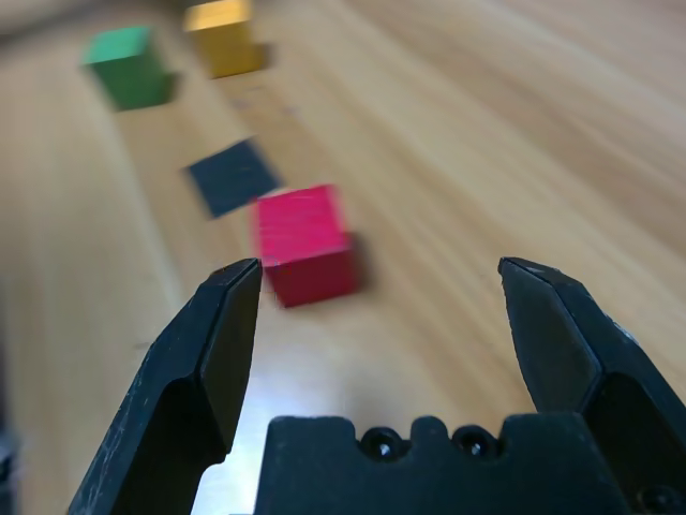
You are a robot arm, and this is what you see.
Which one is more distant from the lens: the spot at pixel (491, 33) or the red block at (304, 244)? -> The spot at pixel (491, 33).
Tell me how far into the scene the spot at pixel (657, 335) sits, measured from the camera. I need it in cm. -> 17.9 cm.
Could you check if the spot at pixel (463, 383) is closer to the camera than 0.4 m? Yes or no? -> Yes.
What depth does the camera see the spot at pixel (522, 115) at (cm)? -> 26.4 cm.
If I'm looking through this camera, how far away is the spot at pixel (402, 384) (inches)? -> 7.1 in.
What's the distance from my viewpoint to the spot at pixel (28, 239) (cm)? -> 25.3 cm.
